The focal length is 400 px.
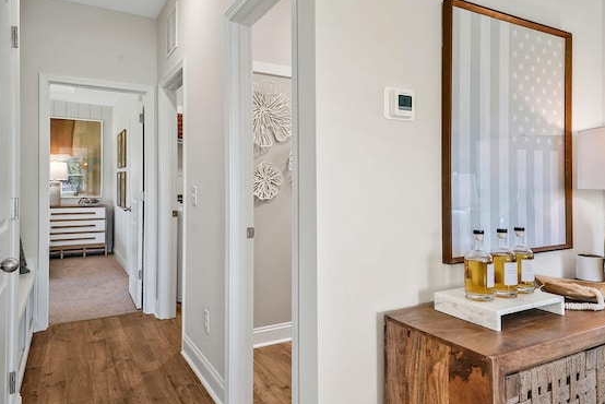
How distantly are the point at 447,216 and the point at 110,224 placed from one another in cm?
640

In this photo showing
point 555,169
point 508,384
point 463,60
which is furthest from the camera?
point 555,169

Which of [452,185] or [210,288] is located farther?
[210,288]

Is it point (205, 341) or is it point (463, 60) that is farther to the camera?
point (205, 341)

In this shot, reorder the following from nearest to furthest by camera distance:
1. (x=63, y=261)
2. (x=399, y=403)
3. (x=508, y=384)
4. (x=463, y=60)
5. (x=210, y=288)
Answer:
(x=508, y=384) < (x=399, y=403) < (x=463, y=60) < (x=210, y=288) < (x=63, y=261)

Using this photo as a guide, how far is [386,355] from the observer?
1.31 m

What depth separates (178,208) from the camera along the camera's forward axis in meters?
3.82

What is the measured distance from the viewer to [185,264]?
9.14 ft

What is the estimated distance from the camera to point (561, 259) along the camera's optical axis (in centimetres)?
181

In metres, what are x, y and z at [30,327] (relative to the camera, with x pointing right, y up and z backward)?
(-1.99, -0.92, -2.93)

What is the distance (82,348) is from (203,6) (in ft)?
8.14

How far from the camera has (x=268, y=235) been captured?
9.51 ft

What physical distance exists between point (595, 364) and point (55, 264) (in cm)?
633

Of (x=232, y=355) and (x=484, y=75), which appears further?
(x=232, y=355)

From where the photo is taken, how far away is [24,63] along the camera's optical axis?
3.17 metres

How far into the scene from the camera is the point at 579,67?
1.86 metres

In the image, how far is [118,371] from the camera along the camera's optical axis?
8.17 feet

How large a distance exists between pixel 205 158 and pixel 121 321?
6.22 ft

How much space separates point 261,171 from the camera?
2.83m

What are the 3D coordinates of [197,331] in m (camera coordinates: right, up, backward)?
(-0.67, -0.82, -2.53)

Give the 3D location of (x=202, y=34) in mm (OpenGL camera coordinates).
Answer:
(-608, 1021, -2433)

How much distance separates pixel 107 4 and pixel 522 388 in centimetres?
390

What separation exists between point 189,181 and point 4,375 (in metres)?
1.46
